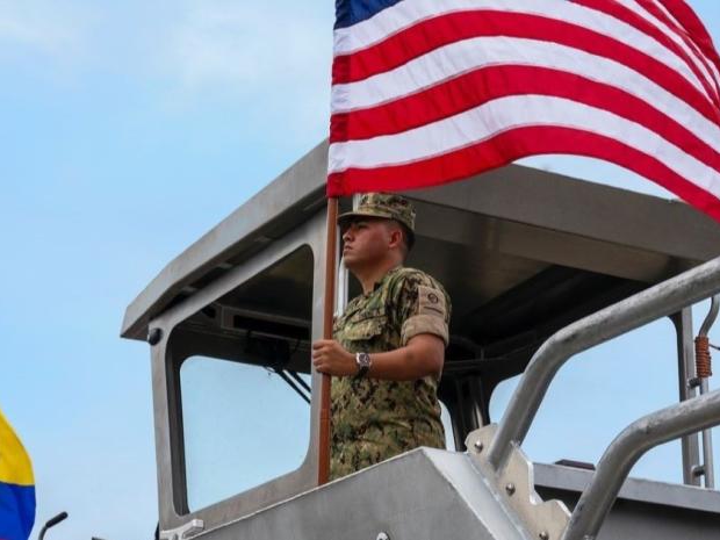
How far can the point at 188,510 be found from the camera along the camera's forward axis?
607 cm

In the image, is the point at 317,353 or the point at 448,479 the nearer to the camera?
the point at 448,479

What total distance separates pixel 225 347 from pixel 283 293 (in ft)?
1.62

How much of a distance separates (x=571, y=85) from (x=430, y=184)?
61 cm

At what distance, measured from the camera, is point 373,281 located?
5.03 meters

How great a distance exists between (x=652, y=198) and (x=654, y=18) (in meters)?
0.62

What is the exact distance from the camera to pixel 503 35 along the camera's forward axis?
212 inches

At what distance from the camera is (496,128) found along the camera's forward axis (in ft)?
16.8

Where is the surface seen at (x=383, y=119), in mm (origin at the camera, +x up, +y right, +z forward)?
(479, 75, 5247)

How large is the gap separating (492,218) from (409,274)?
0.61 m

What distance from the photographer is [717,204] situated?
532cm

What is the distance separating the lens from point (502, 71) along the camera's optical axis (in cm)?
529

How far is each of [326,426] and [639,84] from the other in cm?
161

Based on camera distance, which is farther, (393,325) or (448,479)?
(393,325)

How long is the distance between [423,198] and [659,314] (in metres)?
2.15

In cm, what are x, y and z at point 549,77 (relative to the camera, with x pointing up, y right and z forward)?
(62, 61, 530)

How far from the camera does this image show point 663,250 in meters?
5.75

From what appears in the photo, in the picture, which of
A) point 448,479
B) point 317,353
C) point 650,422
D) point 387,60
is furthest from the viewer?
point 387,60

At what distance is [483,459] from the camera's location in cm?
376

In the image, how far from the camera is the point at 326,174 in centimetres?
520

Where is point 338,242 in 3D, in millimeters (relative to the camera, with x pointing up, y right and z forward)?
(88, -67, 5192)

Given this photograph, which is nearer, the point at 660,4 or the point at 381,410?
the point at 381,410

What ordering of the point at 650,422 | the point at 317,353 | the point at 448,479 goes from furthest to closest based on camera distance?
the point at 317,353 → the point at 448,479 → the point at 650,422
